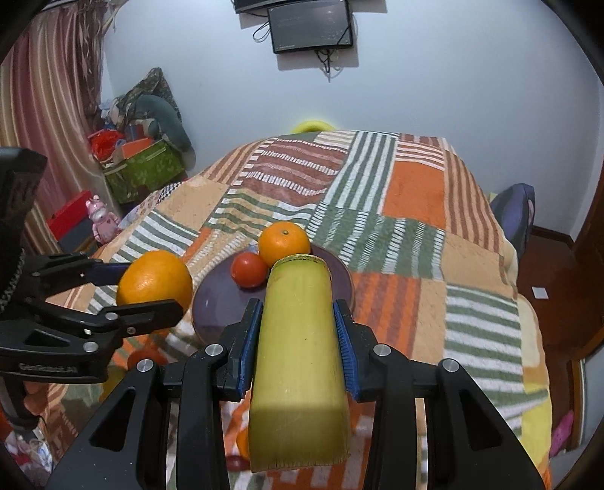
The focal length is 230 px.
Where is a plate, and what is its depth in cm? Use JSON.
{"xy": [219, 302], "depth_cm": 27.2}
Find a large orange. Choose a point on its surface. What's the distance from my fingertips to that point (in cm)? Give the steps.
Where the fingertips would meet: at (297, 314), depth ≈ 12.9 cm
Large orange: at (284, 239), depth ≈ 27.8 cm
Ahead = object depth − fingertip depth = 27.8 − 12.9 = 14.9 cm
Right of the fingertips ≈ -1.4 cm
Down from the fingertips ≈ -4.9 cm
Straight-line distance = √(ahead² + right² + down²) = √(14.9² + (-1.4)² + (-4.9)²) = 15.7 cm
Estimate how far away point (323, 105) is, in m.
1.03
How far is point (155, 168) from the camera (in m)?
1.24
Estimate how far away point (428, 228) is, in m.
0.32
